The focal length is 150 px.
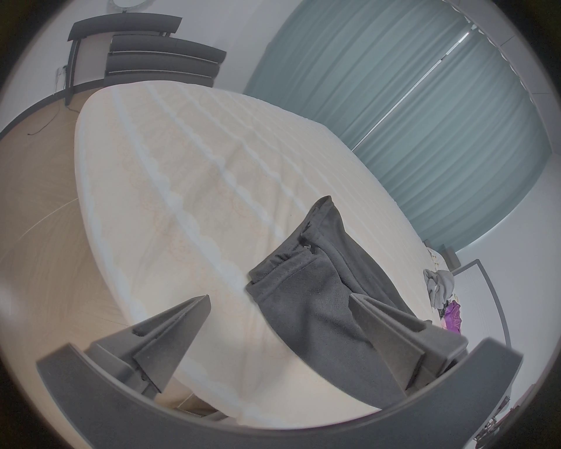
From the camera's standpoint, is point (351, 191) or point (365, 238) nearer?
point (365, 238)

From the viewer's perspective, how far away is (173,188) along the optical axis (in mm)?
130

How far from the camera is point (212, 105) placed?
0.898ft

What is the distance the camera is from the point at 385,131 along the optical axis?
3.669ft

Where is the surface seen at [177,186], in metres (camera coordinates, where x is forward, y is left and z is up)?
(0.133, 0.104, 0.038)

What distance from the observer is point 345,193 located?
1.261ft

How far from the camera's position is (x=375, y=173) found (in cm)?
135.2

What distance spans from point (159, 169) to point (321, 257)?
0.208 meters

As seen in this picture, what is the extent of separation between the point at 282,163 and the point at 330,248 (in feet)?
0.597

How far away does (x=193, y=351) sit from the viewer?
0.075m

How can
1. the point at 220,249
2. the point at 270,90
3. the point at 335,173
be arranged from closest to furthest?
the point at 220,249 < the point at 335,173 < the point at 270,90

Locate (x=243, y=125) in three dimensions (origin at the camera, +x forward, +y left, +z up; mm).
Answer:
(290, 79, 215)

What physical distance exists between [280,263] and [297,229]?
0.195 ft

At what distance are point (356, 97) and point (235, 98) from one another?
1435mm

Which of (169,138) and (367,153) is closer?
(169,138)

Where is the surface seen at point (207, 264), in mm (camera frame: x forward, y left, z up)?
(115, 60, -33)

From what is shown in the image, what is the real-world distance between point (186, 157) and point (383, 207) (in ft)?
2.446

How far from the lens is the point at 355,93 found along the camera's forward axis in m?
1.092

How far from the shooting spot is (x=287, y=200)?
223 mm

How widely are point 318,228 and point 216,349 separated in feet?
0.610

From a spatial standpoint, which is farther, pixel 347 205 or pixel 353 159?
pixel 353 159

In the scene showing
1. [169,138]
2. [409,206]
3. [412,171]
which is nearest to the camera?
[169,138]

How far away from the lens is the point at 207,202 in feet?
0.480
